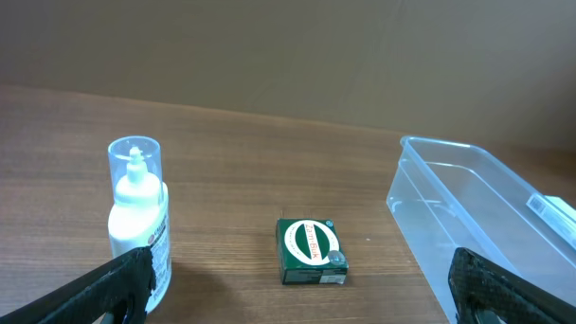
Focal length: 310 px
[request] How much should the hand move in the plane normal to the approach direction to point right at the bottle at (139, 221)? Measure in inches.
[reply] 4.1 left, then 2.1 down
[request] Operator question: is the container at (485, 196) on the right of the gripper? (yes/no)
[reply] Yes
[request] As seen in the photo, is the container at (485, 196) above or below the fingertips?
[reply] Above
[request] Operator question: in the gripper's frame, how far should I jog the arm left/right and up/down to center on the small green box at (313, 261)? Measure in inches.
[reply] 0.3 right, then 5.7 down
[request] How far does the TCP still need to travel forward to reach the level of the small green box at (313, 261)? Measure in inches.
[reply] 5.6
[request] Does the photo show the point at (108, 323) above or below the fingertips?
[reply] Below
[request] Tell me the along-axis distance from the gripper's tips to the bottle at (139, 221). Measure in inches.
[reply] 3.4
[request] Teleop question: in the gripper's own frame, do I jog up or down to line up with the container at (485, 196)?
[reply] down
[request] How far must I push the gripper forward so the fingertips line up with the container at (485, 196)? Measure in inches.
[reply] 10.8
